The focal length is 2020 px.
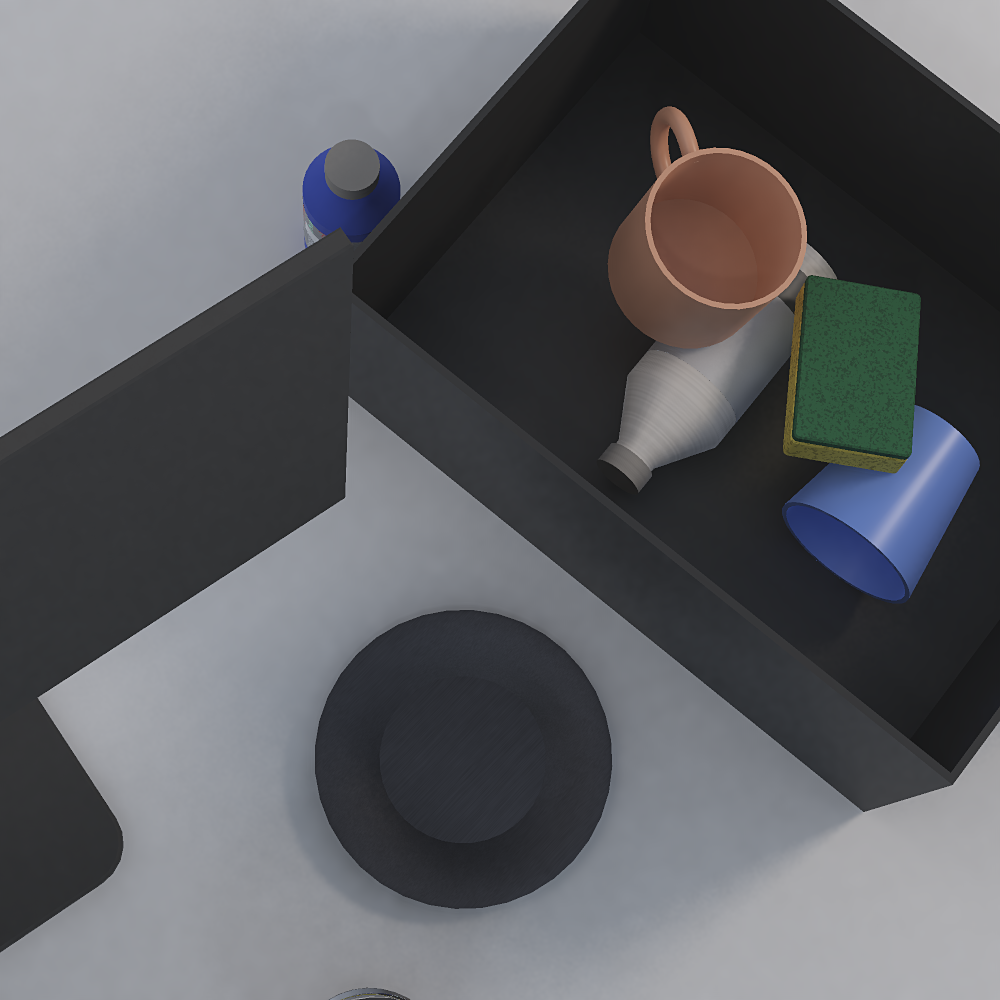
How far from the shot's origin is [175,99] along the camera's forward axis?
1.221 metres

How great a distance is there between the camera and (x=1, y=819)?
3.630 ft

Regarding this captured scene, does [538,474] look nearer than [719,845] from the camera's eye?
Yes

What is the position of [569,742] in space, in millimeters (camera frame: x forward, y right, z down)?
(1142, 39, 137)

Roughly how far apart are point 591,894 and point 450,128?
1.528ft

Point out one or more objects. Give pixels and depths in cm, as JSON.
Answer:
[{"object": "sponge", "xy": [852, 374], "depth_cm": 110.7}, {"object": "mug", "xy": [704, 241], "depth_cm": 114.5}]

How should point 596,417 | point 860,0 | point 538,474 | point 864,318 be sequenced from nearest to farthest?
point 538,474 < point 864,318 < point 596,417 < point 860,0

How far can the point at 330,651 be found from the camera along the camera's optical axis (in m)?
1.153

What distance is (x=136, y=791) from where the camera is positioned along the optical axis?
1.126m

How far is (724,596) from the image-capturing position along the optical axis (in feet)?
3.294

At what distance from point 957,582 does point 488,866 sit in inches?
12.73

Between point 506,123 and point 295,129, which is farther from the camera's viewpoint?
point 295,129

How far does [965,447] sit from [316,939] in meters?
0.454

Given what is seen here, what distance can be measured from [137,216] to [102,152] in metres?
0.046

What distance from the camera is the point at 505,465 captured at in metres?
1.076

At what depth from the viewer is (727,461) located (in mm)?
1195

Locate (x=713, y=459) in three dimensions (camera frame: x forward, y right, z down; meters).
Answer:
(1.194, 0.126, -0.024)

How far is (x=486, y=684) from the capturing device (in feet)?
3.778
